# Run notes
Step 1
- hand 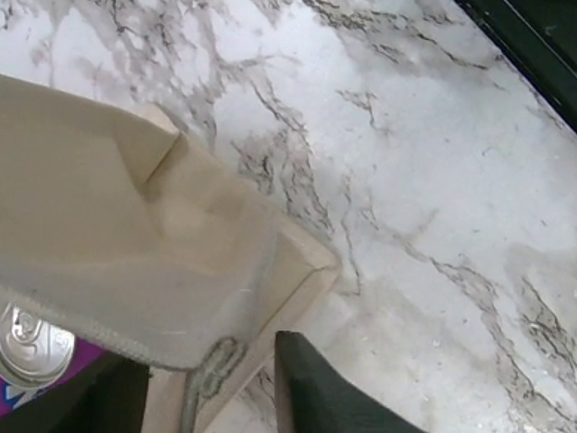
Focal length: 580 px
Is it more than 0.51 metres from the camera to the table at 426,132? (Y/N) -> N
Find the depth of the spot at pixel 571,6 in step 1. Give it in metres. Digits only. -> 0.266
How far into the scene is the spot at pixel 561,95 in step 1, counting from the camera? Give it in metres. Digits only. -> 0.271
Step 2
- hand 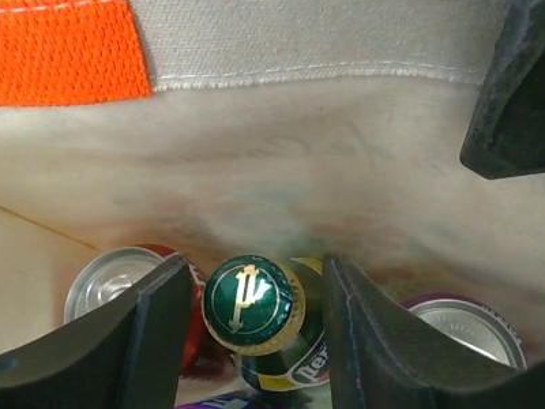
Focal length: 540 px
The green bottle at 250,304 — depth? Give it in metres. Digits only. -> 0.144
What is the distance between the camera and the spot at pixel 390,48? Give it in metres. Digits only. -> 0.107
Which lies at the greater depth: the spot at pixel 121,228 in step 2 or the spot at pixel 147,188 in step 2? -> spot at pixel 121,228 in step 2
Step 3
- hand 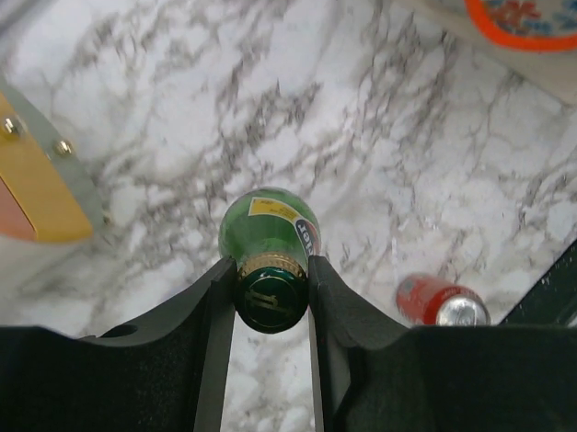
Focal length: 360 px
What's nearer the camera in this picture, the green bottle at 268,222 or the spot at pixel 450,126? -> green bottle at 268,222
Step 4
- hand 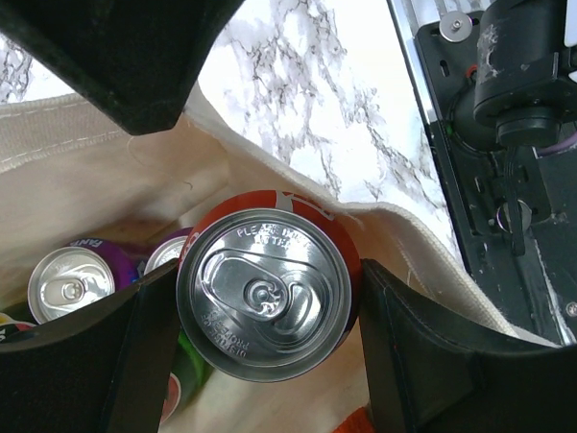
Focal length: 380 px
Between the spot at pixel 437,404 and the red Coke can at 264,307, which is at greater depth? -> red Coke can at 264,307
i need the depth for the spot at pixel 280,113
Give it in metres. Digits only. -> 0.350
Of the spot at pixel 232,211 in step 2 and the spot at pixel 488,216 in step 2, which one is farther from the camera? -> spot at pixel 232,211 in step 2
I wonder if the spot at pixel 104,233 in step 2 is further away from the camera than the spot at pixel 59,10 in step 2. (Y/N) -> Y
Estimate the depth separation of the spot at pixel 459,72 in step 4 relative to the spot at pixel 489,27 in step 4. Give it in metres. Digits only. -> 0.110
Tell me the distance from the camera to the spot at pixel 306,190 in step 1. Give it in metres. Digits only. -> 0.309
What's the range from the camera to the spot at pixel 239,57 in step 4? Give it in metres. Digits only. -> 0.355
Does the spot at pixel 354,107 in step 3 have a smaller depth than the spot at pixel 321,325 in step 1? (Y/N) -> N
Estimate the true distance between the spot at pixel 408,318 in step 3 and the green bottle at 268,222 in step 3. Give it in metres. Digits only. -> 0.299
